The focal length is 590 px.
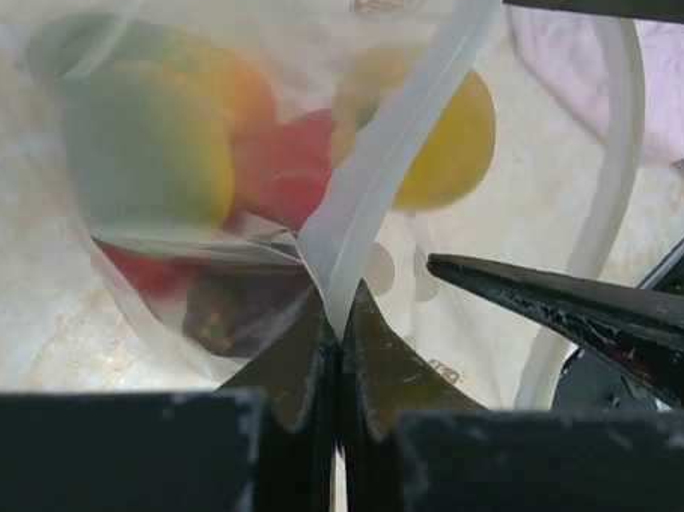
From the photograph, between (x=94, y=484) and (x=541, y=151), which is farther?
(x=541, y=151)

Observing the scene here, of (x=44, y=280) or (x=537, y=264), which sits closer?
(x=44, y=280)

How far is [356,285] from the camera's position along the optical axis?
0.128 m

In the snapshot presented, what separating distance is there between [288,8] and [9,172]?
0.641 ft

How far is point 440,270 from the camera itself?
0.162m

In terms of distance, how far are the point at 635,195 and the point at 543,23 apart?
19.8cm

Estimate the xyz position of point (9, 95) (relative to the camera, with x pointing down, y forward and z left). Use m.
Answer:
(-0.085, 0.302, 0.175)

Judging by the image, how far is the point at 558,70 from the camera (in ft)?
1.560

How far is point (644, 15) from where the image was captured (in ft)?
0.488

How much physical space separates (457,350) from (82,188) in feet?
0.960

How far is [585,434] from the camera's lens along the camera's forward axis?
1.32 inches

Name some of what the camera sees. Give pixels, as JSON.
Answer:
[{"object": "zipper", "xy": [400, 134]}]

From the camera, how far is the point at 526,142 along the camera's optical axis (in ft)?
1.580

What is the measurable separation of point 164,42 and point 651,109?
1.276 feet

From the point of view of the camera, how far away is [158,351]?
0.350 metres

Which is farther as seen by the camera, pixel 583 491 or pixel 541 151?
pixel 541 151

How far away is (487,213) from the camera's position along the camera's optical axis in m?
0.466

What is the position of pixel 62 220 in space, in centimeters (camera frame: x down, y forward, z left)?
(-2.0, 32.0, 15.3)
